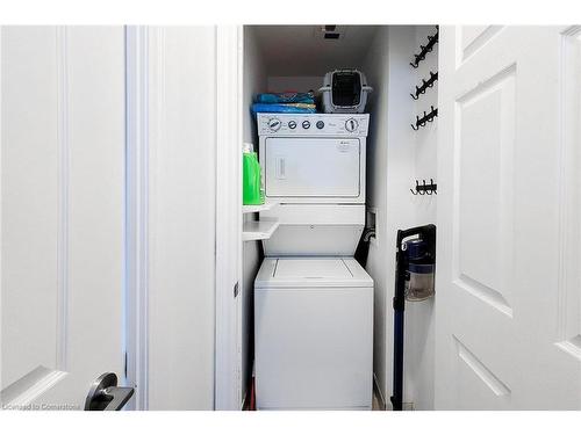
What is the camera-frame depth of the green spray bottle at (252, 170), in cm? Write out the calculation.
Edge pixels: (250, 143), (250, 205)
Physical size parallel to the image plane ≈ 31.6 cm
Size in pixels = 205 − 143 = 62 px
Focal length ≈ 320 px
Distance = focal length × physical size ÷ size in pixels = 320 × 31.6 ÷ 62 = 163.1 cm
